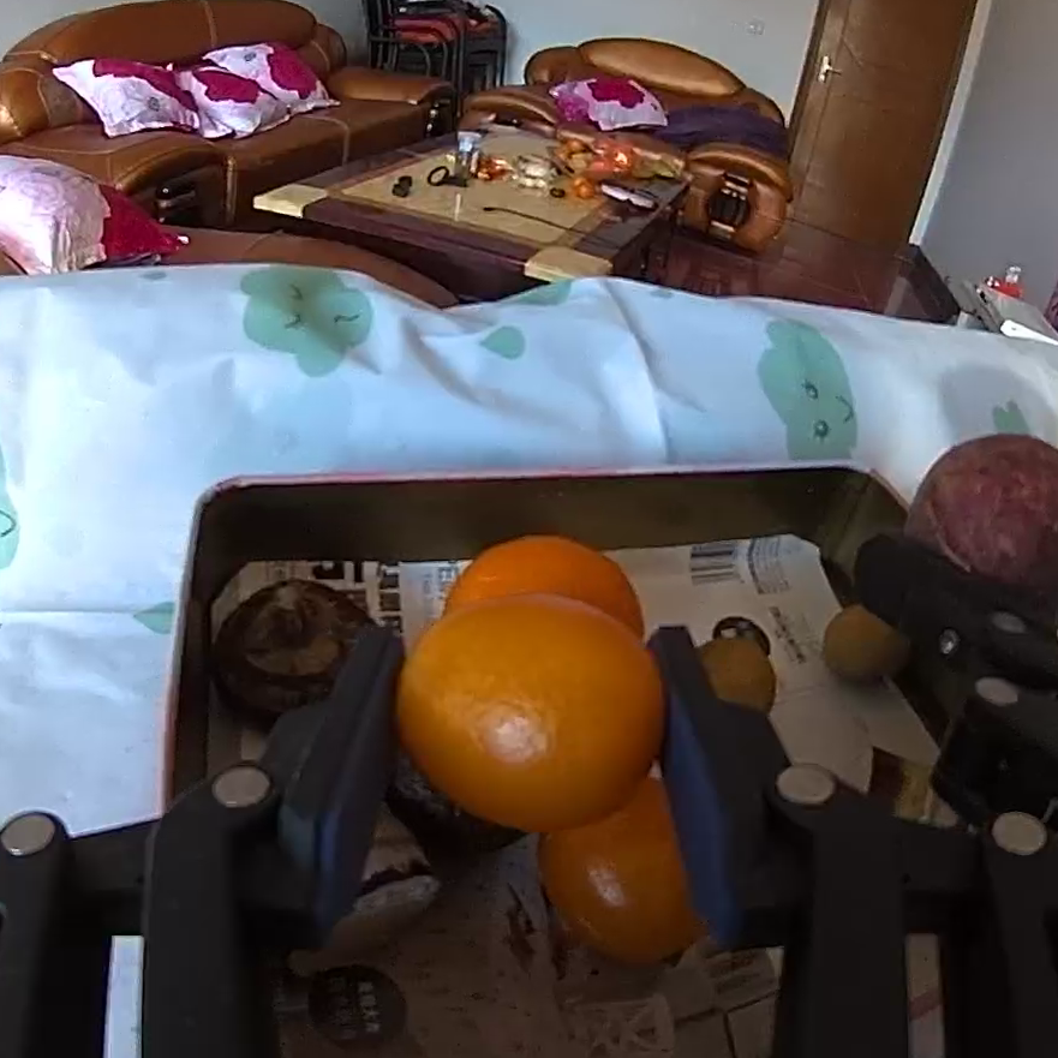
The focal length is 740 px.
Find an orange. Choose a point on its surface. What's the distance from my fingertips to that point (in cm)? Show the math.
Where the fingertips would meet: pixel (520, 654), depth ≈ 13.1 cm
Orange: pixel (527, 700), depth ≈ 9.4 cm
Ahead = object depth - fingertip depth = 9.4 - 13.1 = -3.7 cm
Right of the fingertips ≈ 0.1 cm
Down from the fingertips ≈ -0.3 cm
Distance = sqrt(ahead^2 + right^2 + down^2) = sqrt((-3.7)^2 + 0.1^2 + (-0.3)^2) = 3.7 cm
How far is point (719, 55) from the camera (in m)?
3.575
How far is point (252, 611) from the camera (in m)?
0.161
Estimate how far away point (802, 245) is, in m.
3.678
